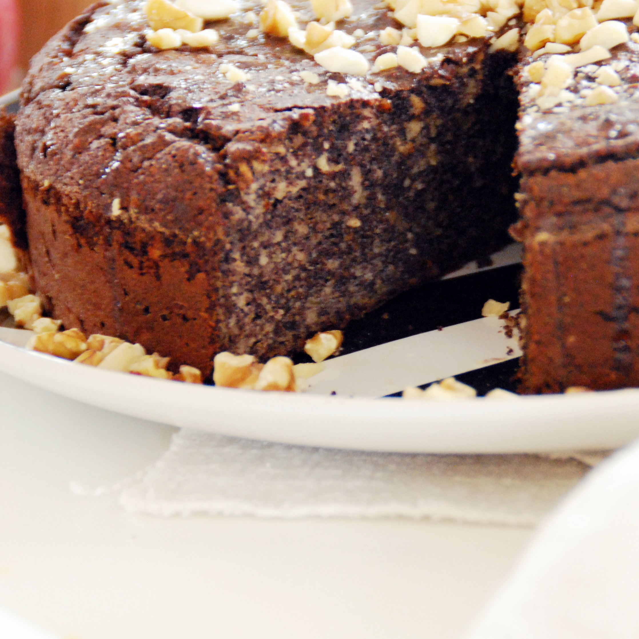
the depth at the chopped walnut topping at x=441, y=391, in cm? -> 47.4
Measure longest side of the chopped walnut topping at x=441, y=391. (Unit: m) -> 0.022
